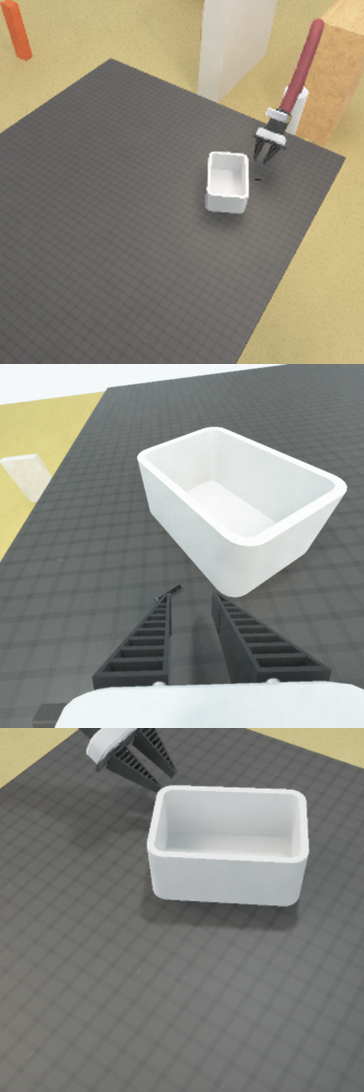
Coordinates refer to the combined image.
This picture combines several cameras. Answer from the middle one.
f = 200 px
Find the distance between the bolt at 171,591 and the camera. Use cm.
18.7cm
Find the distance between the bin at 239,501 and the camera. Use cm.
26.8cm
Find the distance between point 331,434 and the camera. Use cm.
37.6cm
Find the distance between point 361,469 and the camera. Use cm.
30.2cm
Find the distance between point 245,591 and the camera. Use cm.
18.2cm
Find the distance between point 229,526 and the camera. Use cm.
24.0cm
